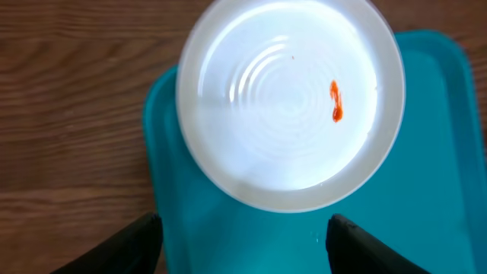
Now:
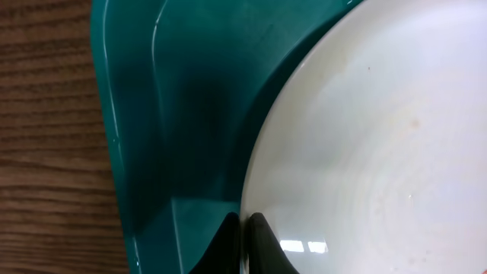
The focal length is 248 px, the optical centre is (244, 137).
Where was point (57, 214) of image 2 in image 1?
[116, 211]
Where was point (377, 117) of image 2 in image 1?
[271, 140]
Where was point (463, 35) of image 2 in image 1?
[299, 102]
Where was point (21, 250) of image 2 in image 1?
[96, 236]
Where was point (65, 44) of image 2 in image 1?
[124, 123]
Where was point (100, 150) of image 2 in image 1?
[140, 172]
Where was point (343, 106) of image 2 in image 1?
[255, 136]
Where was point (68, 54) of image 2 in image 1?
[125, 127]
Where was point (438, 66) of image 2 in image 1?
[293, 115]
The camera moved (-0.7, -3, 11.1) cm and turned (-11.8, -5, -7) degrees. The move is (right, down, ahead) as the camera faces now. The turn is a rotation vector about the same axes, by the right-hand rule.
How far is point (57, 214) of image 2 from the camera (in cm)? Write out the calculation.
Match in image 1: (116, 211)
Lens distortion: small
Corrected for the turn = (116, 211) rotated by (11.8, 5, 7) degrees = (141, 143)
Shift in x = 141 - 57 = 84 px
Pixels from centre = 141 - 244 = -103 px
Depth = (focal length × move right - pixels from centre × move ahead) / shift = (248 × (-0.7) - (-103) × 11.1) / 84 = (-173.6 - (-1143.3)) / 84 = 969.7 / 84 = 11.5 cm
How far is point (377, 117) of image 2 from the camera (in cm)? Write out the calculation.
Match in image 1: (271, 140)
Lens distortion: small
Corrected for the turn = (271, 140) rotated by (11.8, 5, 7) degrees = (296, 93)
Shift in x = 296 - 377 = -81 px
Pixels from centre = 296 - 244 = 52 px
Depth = (focal length × move right - pixels from centre × move ahead) / shift = (248 × (-0.7) - 52 × 11.1) / (-81) = (-173.6 - 577.2) / (-81) = -750.8 / (-81) = 9.3 cm
